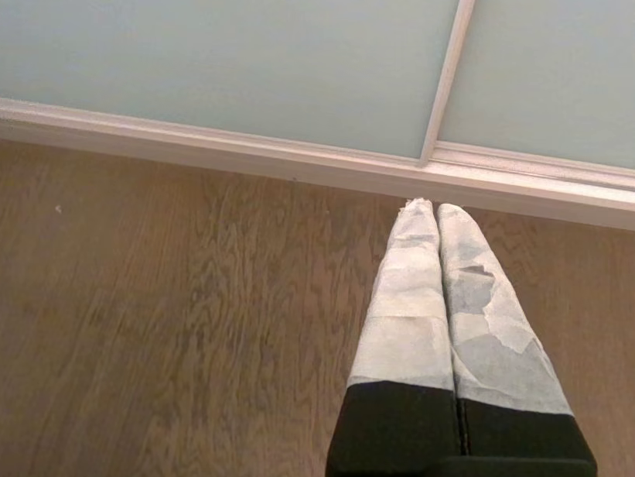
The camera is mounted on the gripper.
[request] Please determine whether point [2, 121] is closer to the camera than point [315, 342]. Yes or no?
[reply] No
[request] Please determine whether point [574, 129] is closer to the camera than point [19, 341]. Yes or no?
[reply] Yes
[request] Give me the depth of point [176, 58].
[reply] Roughly 26.8 inches
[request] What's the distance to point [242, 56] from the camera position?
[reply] Roughly 25.8 inches
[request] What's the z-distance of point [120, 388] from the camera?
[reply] Roughly 28.3 inches
